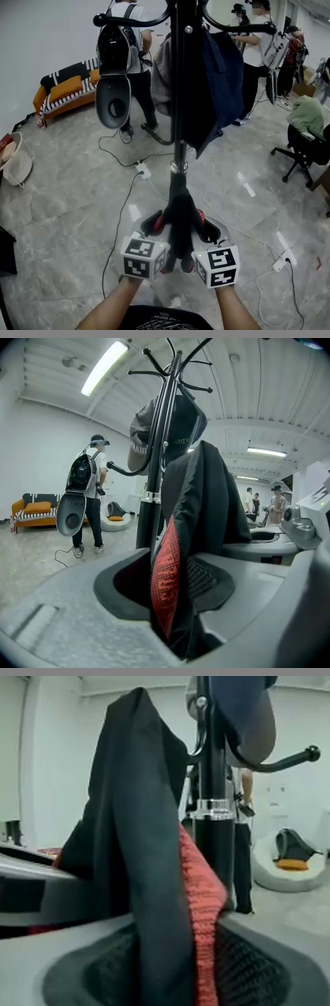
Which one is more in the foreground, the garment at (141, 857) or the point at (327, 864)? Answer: the garment at (141, 857)
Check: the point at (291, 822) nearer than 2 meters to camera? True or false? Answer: false
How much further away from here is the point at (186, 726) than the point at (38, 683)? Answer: 0.77 meters
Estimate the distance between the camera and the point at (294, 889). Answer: 1.91 meters
